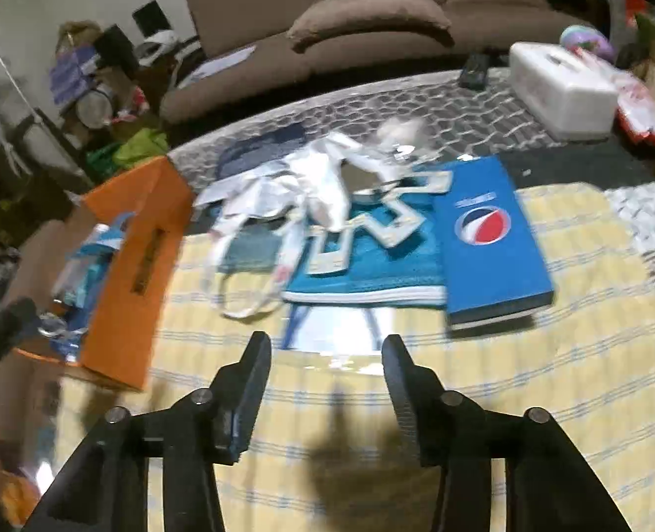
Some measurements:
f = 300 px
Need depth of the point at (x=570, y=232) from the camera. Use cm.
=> About 23.2 centimeters.
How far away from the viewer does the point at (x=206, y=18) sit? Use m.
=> About 1.073 meters.
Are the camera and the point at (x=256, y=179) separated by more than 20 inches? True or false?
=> False.
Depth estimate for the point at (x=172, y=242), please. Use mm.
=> About 362 millimeters.
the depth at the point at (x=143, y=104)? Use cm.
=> About 108.5 centimeters.
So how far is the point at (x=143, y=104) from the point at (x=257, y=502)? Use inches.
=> About 60.4 inches.
